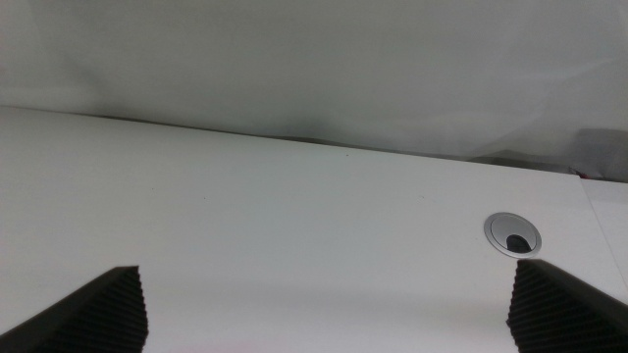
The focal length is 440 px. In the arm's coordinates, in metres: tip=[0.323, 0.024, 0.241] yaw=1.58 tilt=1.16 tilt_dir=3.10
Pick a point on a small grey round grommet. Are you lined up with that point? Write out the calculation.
Small grey round grommet: pixel (513, 235)
Going straight down, the gripper lands: below the image
Error right in the image: about 0.216 m
Error up in the image: about 0.217 m
Image right, in the arm's axes = (cos(yaw), sin(yaw)) = (cos(1.58), sin(1.58)) = (-0.009, 1.000)
Image up, in the arm's axes = (-sin(yaw), cos(yaw)) = (-1.000, -0.009)
Move = error right * image right + error up * image up = 0.216 * (-0.009, 1.000) + 0.217 * (-1.000, -0.009) = (-0.219, 0.214) m
Goal = tip + move = (0.323, 0.024) + (-0.219, 0.214) = (0.104, 0.238) m
Distance to move = sqrt((-0.219)^2 + 0.214^2) = 0.306 m
Lined up (within 0.02 m)? 0.306 >= 0.02, so no
